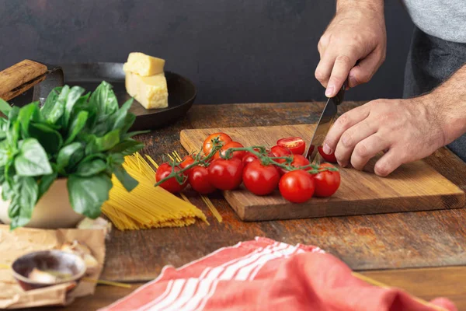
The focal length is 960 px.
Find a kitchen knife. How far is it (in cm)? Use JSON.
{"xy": [325, 124], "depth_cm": 149.7}
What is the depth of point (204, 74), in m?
2.22
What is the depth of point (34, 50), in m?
2.11
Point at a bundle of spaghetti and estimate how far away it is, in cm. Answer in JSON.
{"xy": [147, 201], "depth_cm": 132.2}
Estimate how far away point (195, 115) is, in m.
1.77
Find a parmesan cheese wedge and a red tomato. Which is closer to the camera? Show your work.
Parmesan cheese wedge: pixel (148, 89), depth ≈ 167.2 cm
Red tomato: pixel (297, 186), depth ≈ 130.9 cm
Comparison: 130.9 < 167.2
Closer: red tomato
